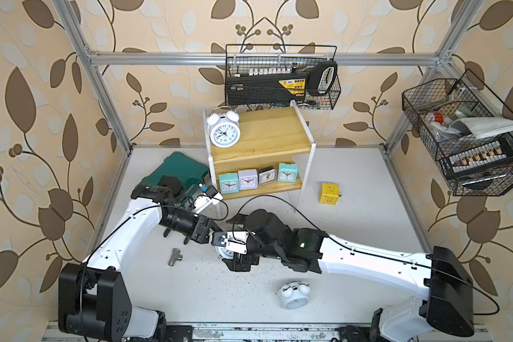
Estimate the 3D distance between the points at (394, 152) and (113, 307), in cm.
124.9
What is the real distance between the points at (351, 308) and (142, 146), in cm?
104.0
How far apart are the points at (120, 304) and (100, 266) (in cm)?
6.7
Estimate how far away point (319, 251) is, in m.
0.527
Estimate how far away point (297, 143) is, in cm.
77.5
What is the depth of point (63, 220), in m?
0.843
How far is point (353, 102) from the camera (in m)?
1.085
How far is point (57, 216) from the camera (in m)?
0.821
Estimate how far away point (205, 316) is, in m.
0.798
